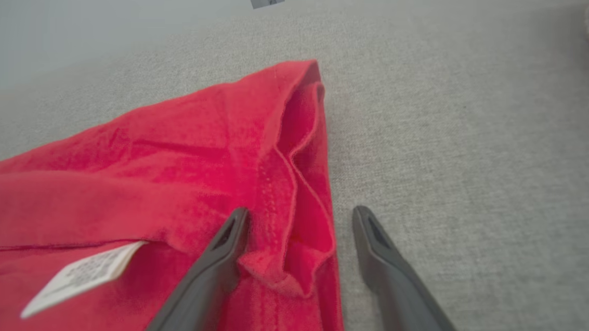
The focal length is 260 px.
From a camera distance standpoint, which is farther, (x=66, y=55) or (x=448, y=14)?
(x=66, y=55)

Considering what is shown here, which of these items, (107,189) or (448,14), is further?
(448,14)

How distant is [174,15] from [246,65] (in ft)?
1.725

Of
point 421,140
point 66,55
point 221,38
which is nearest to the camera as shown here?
point 421,140

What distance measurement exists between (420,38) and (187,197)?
15.8cm

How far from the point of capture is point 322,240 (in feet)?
0.290

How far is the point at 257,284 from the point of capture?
0.271 ft

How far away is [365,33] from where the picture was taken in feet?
0.576

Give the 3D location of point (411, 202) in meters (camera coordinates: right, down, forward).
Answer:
(0.043, 0.014, 0.093)

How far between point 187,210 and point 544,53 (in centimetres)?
18.8

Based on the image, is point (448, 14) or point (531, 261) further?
point (448, 14)

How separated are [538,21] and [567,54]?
3.7 centimetres

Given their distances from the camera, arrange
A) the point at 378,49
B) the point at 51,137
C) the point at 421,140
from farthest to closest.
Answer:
the point at 51,137 > the point at 378,49 > the point at 421,140

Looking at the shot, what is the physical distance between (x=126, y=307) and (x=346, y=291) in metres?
0.079

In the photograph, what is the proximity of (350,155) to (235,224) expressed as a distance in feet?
0.186

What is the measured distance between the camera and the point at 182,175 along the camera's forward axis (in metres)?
0.119

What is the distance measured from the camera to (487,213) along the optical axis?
8.5cm

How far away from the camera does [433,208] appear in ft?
0.297

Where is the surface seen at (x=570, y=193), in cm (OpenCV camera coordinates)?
(9.5, 0.9, 8.3)

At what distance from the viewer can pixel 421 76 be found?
13.5 cm

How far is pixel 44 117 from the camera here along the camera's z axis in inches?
8.67

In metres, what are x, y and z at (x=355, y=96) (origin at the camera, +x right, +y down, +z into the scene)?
(0.031, -0.035, 0.136)

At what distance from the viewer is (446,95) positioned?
0.123 m
